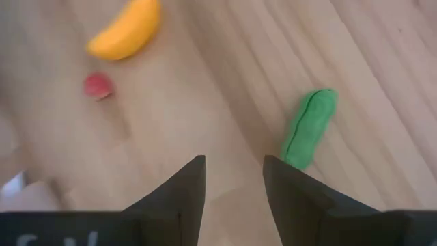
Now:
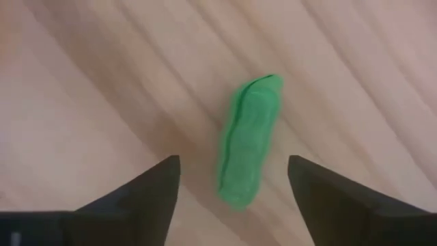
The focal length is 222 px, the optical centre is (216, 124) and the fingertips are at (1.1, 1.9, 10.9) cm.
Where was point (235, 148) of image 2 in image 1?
[300, 131]
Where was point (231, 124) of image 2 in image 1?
[300, 116]
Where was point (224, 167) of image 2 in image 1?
[290, 142]
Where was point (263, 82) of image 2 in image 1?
[325, 92]
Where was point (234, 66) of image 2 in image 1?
[305, 79]
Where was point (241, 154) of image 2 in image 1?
[303, 136]
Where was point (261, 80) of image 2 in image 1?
[323, 91]
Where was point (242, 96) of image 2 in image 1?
[310, 99]
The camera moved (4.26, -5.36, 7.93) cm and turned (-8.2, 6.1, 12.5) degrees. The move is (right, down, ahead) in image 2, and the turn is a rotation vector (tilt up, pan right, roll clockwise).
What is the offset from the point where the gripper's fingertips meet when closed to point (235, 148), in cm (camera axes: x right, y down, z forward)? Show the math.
Same point in image 1: (300, 131)
Lens distortion: small
Without the rotation = (300, 131) rotated by (8.2, -6.1, -12.5) degrees = (271, 84)
Parallax in y = 84 - 148 = -64 px
Pixels from centre = 84 - 124 = -40 px
Depth = (focal length * move down - pixels from centre * move ahead) / parallax = (222 * (-5.36) - (-40) * 7.93) / (-64) = (-1189.92 - (-317.2)) / (-64) = -872.72 / (-64) = 13.6 cm
Right of the camera = (x - centre x) * depth / focal length = (235 - 216) * 13.6 / 222 = 1.2 cm
Down from the camera = (y - centre y) * depth / focal length = (148 - 124) * 13.6 / 222 = 1.5 cm
From the fingertips = (right, down, depth) - fingertips = (1.2, 1.5, 13.6) - (1.1, 1.9, 10.9) = (0.1, -0.4, 2.7) cm
Is that point where the fingertips would close? no
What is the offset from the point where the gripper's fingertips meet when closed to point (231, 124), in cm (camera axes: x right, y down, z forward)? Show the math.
Same point in image 1: (300, 116)
Lens distortion: small
Without the rotation = (300, 116) rotated by (8.2, -6.1, -12.5) degrees = (268, 69)
Parallax in y = 69 - 124 = -55 px
Pixels from centre = 69 - 124 = -55 px
Depth = (focal length * move down - pixels from centre * move ahead) / parallax = (222 * (-5.36) - (-55) * 7.93) / (-55) = (-1189.92 - (-436.15)) / (-55) = -753.77 / (-55) = 13.7 cm
Right of the camera = (x - centre x) * depth / focal length = (231 - 216) * 13.7 / 222 = 0.9 cm
Down from the camera = (y - centre y) * depth / focal length = (124 - 124) * 13.7 / 222 = 0.0 cm
From the fingertips = (right, down, depth) - fingertips = (0.9, 0.0, 13.7) - (1.1, 1.9, 10.9) = (-0.2, -1.9, 2.8) cm
Is that point where the fingertips would close? no
